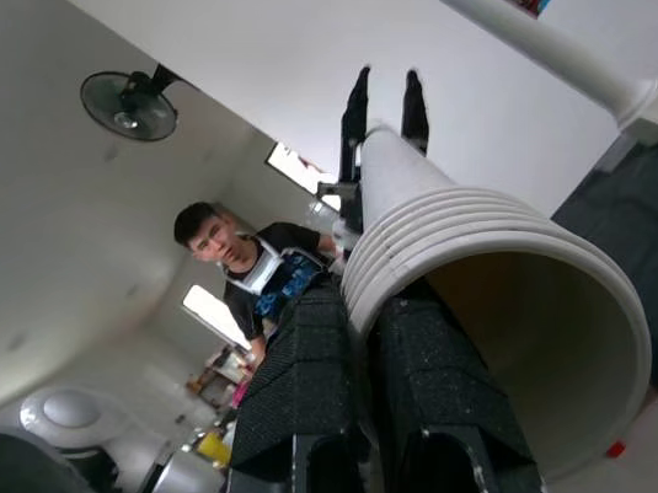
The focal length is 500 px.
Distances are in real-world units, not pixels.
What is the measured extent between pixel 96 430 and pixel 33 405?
45mm

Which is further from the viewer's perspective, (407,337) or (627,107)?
(627,107)

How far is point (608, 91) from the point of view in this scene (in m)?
0.487

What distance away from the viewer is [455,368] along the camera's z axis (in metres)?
0.065

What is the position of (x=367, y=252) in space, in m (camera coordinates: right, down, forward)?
(0.007, 0.001, 0.091)

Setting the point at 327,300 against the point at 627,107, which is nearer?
the point at 327,300

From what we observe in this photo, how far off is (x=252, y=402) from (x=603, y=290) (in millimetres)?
60

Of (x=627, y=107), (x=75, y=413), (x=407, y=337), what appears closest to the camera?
(x=407, y=337)

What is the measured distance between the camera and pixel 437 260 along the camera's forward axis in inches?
2.99

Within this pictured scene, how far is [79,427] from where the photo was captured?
0.322 meters

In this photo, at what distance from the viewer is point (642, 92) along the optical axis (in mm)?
480

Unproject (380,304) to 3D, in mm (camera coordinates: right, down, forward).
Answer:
(8, 9, 78)

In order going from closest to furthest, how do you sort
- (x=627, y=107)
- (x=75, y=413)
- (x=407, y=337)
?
(x=407, y=337), (x=75, y=413), (x=627, y=107)

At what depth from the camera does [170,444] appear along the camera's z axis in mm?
350

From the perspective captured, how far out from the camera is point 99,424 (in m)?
0.331

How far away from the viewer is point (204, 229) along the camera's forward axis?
130.2cm

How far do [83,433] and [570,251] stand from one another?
0.336 meters

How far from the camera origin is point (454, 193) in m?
0.093

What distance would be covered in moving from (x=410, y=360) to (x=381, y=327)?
0.039 feet

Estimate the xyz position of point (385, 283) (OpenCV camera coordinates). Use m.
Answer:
(0.009, 0.006, 0.079)

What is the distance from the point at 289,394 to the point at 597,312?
59mm

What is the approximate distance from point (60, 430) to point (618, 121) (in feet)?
1.849
